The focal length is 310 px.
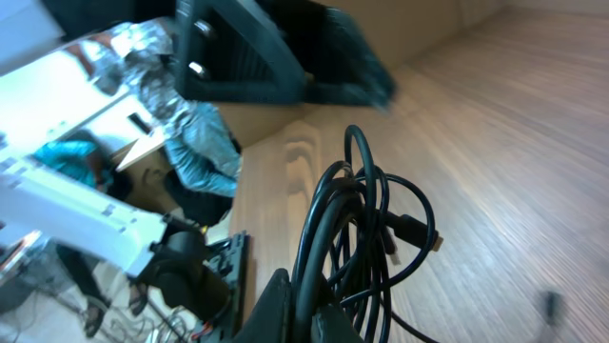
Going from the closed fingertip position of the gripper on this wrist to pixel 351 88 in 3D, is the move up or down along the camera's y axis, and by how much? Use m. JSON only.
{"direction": "up", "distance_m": 0.088}

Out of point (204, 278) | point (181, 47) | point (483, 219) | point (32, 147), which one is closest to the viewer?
point (181, 47)

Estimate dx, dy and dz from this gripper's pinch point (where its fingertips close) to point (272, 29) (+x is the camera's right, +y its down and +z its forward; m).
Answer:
(-0.012, -0.097, 0.040)

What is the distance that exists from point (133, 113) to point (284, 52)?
8.078 ft

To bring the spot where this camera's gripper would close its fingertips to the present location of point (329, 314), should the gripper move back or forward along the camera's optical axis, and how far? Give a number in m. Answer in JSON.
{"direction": "back", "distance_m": 0.030}

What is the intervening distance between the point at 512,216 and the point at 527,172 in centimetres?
7.4

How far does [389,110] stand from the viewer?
2.191 feet

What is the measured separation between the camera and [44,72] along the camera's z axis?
2.145 meters

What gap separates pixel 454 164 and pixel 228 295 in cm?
38.6

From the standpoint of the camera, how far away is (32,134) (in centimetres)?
233.1

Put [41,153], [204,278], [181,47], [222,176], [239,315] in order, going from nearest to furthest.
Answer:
[181,47], [204,278], [239,315], [222,176], [41,153]

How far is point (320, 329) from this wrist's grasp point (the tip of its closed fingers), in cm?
3.5

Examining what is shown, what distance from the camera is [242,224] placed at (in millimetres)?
628

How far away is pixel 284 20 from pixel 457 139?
15.90 inches

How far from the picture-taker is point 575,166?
365 millimetres

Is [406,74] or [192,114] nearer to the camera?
[406,74]

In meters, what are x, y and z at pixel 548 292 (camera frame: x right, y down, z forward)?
(0.231, 0.114, 0.286)

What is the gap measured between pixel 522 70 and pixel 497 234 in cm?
36.0

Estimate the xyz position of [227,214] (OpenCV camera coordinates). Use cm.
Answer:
(-52.8, 31.7, 222.4)

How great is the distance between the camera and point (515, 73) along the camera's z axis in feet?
1.799

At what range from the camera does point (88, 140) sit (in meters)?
2.398

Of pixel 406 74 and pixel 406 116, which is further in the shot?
pixel 406 74

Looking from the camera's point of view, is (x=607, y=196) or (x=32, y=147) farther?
(x=32, y=147)

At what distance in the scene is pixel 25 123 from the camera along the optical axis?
2284mm

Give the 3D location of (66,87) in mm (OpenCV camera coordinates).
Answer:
(-1704, -605, 2214)

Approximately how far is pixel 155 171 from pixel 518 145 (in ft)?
7.648

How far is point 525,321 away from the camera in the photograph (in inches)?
10.96
